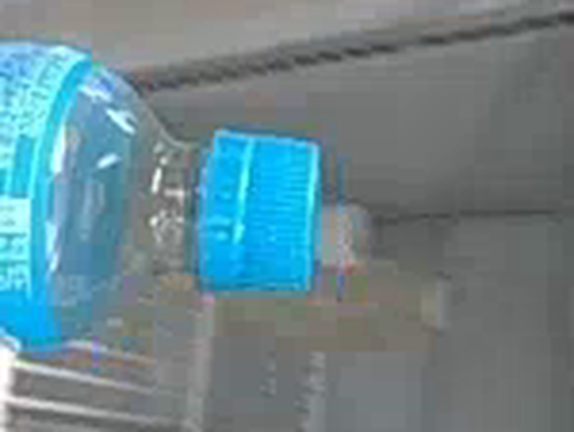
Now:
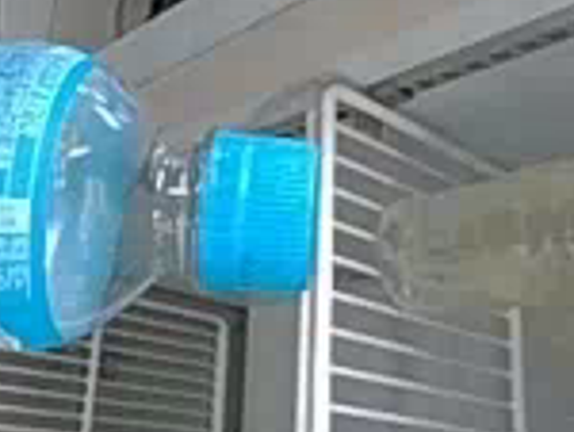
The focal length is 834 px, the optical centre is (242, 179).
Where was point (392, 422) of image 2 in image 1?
[79, 379]
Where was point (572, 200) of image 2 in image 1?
hidden
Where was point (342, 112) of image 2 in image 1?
hidden
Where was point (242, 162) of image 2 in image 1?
moved
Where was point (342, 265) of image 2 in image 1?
hidden
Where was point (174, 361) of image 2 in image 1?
out of view
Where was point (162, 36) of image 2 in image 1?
out of view
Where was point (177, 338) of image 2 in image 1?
out of view
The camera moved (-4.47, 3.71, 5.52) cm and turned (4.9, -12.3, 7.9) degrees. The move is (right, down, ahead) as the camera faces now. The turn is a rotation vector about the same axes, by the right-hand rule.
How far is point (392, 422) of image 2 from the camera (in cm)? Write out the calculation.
Match in image 1: (79, 379)
Lens distortion: small
Without the rotation = (79, 379) rotated by (-4.9, 12.3, -7.9) degrees = (292, 461)
Disparity in x = 292 - 392 = -100 px
Pixels from centre = 292 - 242 = 50 px
Depth = (focal length * move right - pixels from centre * move ahead) / disparity = (834 * (-4.47) - 50 * 5.52) / (-100) = (-3727.98 - 276) / (-100) = -4003.98 / (-100) = 40.0 cm
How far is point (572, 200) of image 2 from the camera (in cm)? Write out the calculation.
Match in image 1: hidden, so can't triangulate
Depth ≈ 34.0 cm
